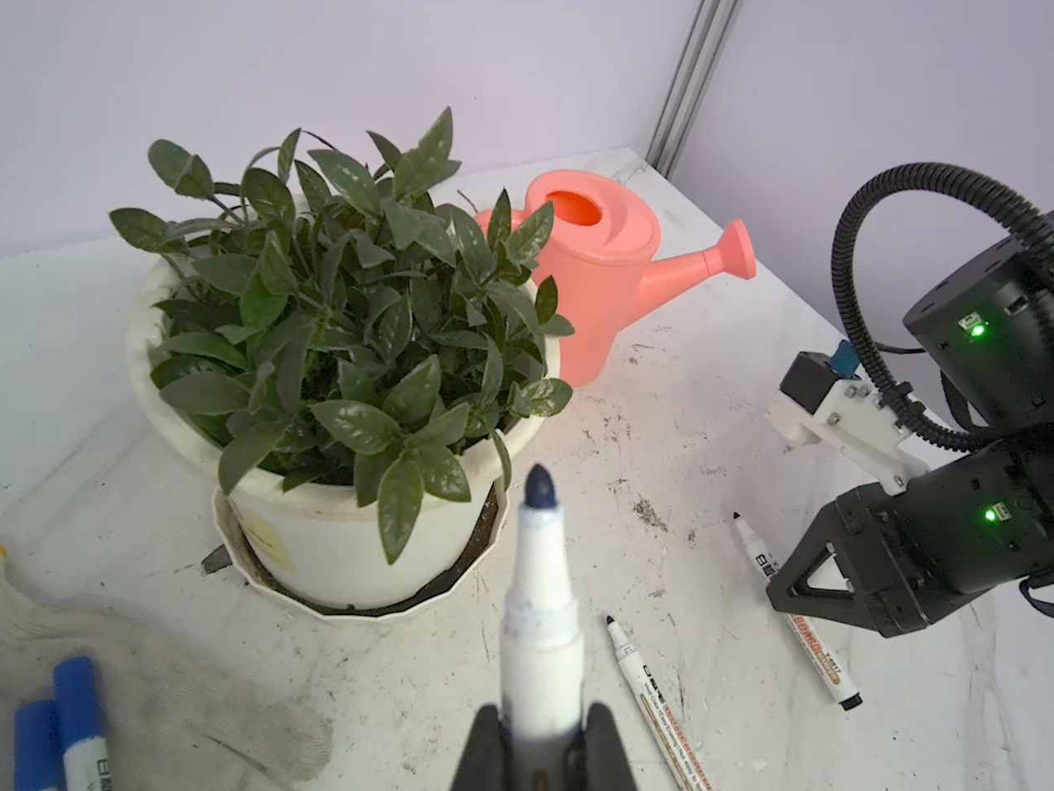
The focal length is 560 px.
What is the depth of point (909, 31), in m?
0.506
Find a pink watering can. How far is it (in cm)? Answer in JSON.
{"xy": [602, 244], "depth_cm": 35.4}
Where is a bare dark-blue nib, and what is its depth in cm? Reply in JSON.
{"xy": [537, 491], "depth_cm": 8.8}
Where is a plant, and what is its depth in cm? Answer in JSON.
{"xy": [356, 323], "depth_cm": 18.7}
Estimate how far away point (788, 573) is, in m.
0.337
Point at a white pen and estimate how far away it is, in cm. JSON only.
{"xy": [690, 779], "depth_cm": 29.2}
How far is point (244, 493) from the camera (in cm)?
18.0
